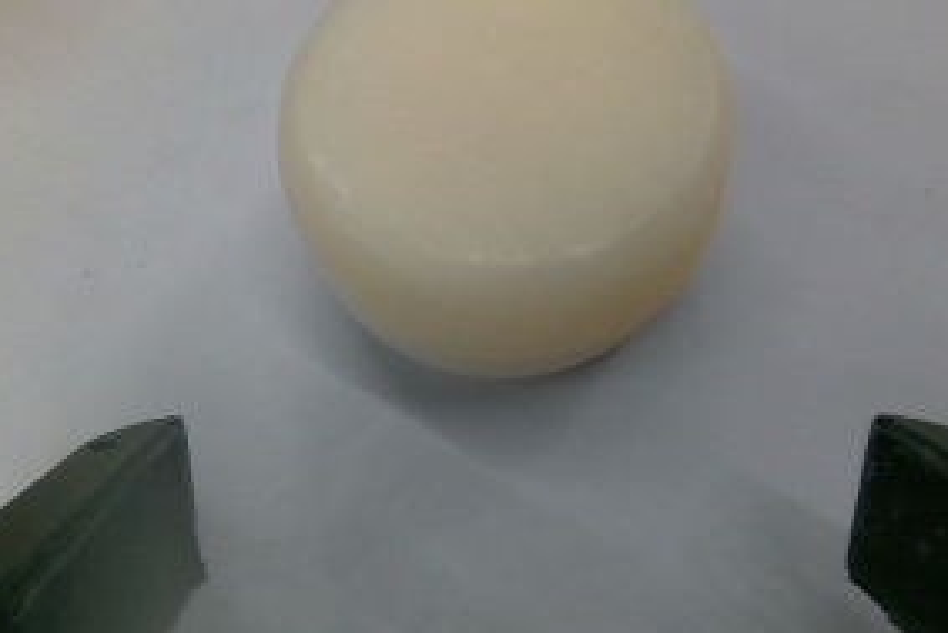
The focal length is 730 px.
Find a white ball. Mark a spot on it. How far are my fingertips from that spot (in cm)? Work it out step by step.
Where the fingertips would meet: pixel (512, 443), depth ≈ 11.2 cm
White ball: pixel (507, 125), depth ≈ 9.5 cm
Forward = object depth − fingertip depth = 9.5 − 11.2 = -1.7 cm
Right of the fingertips ≈ -0.2 cm
Down from the fingertips ≈ -4.3 cm
Distance = √(forward² + right² + down²) = √((-1.7)² + (-0.2)² + (-4.3)²) = 4.6 cm
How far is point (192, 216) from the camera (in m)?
0.139
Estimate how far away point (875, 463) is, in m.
0.084
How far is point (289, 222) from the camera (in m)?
0.137
